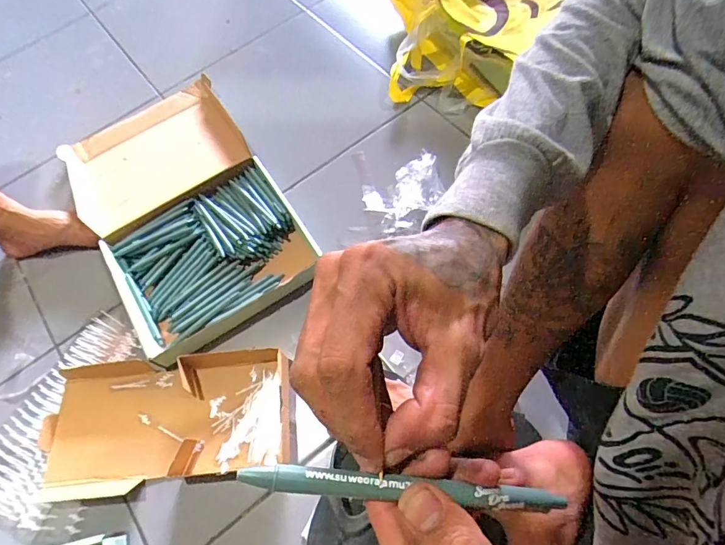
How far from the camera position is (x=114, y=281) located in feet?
2.326

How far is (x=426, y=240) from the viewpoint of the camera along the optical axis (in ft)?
0.689

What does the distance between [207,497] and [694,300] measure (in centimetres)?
61.4

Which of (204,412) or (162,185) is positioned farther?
(162,185)

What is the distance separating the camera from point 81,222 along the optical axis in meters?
0.727

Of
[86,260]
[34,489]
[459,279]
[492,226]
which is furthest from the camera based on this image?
[86,260]

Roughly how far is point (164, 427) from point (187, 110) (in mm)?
590

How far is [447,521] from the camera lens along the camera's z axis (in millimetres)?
170

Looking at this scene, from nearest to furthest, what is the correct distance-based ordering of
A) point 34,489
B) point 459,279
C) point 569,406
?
1. point 459,279
2. point 569,406
3. point 34,489

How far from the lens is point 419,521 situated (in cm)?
17.2

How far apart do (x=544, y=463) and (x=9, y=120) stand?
114.5 cm

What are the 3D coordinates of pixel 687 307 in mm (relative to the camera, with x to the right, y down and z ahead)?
(200, 22, 270)

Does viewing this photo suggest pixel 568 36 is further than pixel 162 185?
No

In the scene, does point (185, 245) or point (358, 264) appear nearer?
point (358, 264)

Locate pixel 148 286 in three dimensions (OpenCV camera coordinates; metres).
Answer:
(-0.357, 0.022, 0.712)

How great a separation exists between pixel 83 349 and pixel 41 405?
9.7 cm

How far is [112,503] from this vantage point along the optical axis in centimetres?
58.5

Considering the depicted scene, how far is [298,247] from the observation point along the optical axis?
0.728 metres

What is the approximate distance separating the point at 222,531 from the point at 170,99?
2.597 ft

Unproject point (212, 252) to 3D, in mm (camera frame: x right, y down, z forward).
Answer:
(-251, -34, 716)

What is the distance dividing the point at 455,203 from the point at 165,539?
0.603 meters

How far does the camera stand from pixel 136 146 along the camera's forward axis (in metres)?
0.842

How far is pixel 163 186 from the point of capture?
0.773 metres
